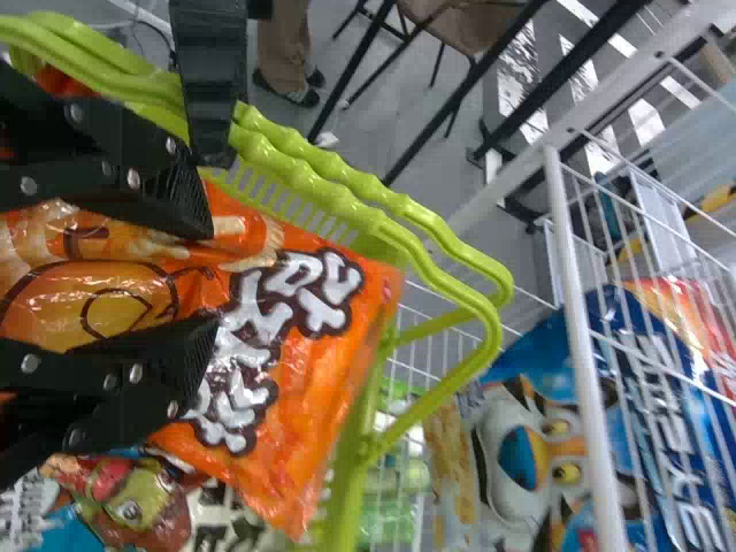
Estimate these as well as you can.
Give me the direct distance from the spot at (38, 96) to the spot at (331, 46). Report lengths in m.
2.138 metres.
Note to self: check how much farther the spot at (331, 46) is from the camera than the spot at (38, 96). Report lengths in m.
1.902 metres.
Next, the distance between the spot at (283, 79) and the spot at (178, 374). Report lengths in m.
1.736 metres.
